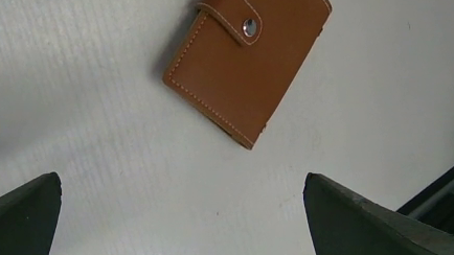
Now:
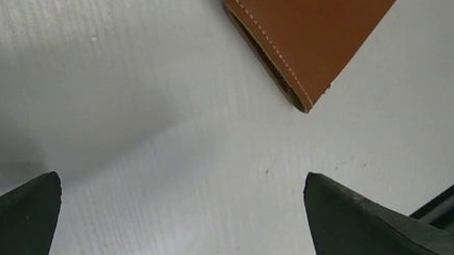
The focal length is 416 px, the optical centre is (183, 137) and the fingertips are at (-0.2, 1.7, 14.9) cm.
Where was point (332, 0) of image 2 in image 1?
[251, 64]
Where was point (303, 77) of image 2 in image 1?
[240, 125]
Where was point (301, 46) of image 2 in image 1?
[232, 103]
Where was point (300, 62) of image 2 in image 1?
[234, 114]
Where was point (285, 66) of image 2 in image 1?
[221, 120]
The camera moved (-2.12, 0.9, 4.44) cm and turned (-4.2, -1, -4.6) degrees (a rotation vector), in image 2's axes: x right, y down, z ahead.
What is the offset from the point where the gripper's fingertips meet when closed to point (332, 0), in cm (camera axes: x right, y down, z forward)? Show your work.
Same point in image 1: (251, 64)
Lens distortion: small
Without the rotation = (251, 64) rotated by (4.2, 1, 4.6) degrees = (267, 38)
Shift in x = 267 − 332 = -65 px
Pixels from centre = 267 − 183 = 84 px
Depth = (focal length × move right − pixels from centre × move ahead) ÷ shift = (416 × (-2.12) − 84 × 4.44) ÷ (-65) = (-881.92 − 372.96) ÷ (-65) = -1254.88 ÷ (-65) = 19.3 cm
Right of the camera = (x − centre x) × depth ÷ focal length = (332 − 183) × 19.3 ÷ 416 = 6.9 cm
Down from the camera = (y − centre y) × depth ÷ focal length = (0 − 137) × 19.3 ÷ 416 = -6.4 cm
Offset = (right, down, depth) − fingertips = (6.9, -6.4, 19.3) − (-0.2, 1.7, 14.9) = (7.1, -8.1, 4.4) cm
Is that point where the fingertips would close? no
